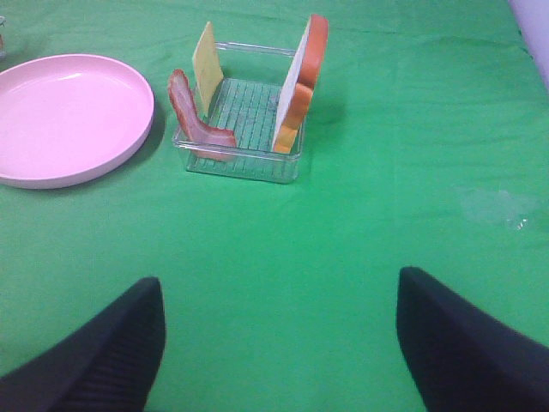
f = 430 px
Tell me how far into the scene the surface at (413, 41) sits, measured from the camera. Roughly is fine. approx. 66 centimeters
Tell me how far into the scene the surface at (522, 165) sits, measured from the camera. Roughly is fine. approx. 50 centimeters
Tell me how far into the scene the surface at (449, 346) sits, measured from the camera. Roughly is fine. approx. 9 centimeters
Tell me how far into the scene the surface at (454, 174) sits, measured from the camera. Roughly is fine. approx. 49 centimeters
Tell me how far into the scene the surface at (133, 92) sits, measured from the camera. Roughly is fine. approx. 53 centimeters
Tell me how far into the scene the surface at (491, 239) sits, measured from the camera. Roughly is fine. approx. 43 centimeters
